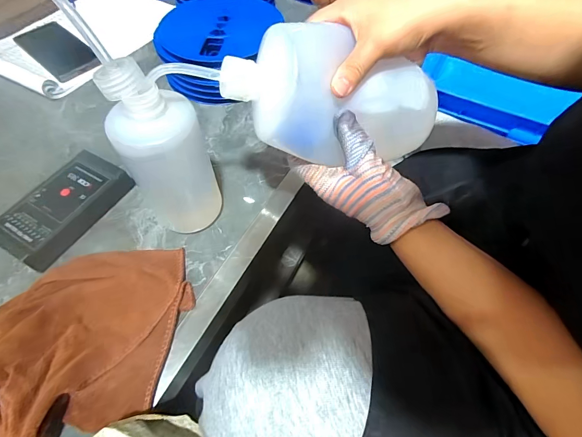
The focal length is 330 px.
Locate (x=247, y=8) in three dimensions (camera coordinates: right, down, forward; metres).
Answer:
(-0.064, -0.314, 0.493)

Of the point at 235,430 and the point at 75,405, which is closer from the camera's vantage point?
the point at 235,430

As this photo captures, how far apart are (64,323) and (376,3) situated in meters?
0.38

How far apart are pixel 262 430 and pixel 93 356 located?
17.5 centimetres

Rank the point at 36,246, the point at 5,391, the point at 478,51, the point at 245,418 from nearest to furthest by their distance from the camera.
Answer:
the point at 245,418, the point at 5,391, the point at 478,51, the point at 36,246

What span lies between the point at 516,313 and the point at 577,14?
24.5 cm

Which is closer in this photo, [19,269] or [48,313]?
[48,313]

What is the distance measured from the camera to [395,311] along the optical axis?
271 millimetres

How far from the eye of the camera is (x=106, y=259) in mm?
334

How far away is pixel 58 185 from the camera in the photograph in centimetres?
36.8

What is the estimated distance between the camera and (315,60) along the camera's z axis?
0.29 m

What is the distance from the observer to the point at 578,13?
0.26 metres

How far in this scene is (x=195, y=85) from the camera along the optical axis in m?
0.46

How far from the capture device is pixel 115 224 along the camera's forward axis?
1.227ft

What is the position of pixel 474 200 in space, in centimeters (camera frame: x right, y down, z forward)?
(18.8, -1.9, 33.9)

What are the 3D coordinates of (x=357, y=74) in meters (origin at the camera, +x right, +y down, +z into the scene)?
(0.056, -0.120, 0.276)

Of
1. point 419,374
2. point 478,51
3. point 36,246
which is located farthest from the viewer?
point 36,246

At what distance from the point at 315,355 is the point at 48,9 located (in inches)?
29.68

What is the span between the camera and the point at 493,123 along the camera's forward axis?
1.930 feet

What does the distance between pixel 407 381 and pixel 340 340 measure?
5.0 centimetres

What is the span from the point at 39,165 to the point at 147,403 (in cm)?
33.2

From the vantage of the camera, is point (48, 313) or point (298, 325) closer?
point (298, 325)

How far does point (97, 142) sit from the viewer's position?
1.450ft
